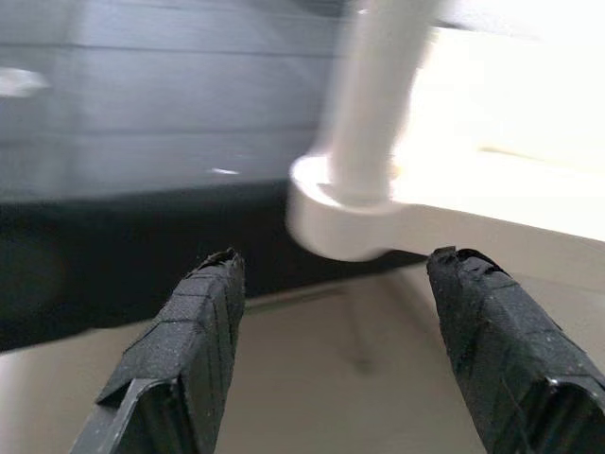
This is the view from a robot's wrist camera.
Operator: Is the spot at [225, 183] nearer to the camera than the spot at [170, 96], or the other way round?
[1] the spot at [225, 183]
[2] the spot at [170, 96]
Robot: [1] the spot at [225, 183]
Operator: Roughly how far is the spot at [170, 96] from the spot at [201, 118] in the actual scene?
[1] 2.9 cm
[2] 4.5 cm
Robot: [2] 4.5 cm
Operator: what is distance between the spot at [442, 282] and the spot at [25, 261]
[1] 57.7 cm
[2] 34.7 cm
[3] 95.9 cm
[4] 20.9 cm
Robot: [4] 20.9 cm
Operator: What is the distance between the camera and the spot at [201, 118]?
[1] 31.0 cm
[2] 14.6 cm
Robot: [1] 31.0 cm
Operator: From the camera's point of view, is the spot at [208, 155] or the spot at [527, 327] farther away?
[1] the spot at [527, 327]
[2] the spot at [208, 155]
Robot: [2] the spot at [208, 155]
